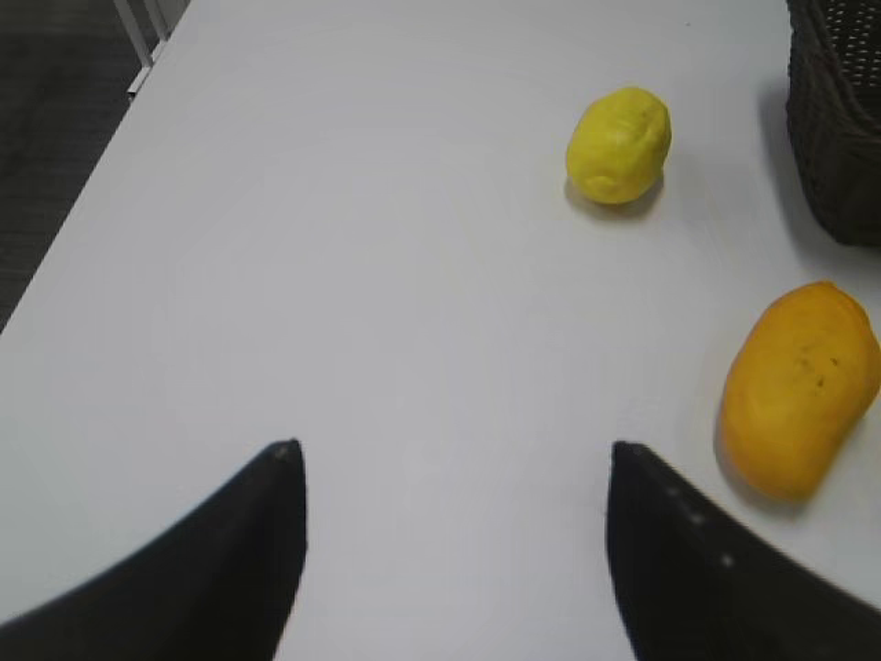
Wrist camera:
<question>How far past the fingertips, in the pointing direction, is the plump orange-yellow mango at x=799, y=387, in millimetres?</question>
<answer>199 millimetres</answer>
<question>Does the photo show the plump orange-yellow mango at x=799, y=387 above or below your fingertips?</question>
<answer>above</answer>
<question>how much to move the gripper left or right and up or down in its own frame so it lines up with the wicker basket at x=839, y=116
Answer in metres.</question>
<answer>0.218 metres to the right, 0.041 metres up</answer>
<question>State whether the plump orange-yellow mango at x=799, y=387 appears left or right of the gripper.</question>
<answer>right</answer>
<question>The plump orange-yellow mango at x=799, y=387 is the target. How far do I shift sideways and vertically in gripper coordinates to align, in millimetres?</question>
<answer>170 millimetres to the right, 79 millimetres down</answer>
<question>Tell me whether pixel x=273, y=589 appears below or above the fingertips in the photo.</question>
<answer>below</answer>
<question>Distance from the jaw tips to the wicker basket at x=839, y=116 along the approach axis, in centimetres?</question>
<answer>29.7 centimetres</answer>
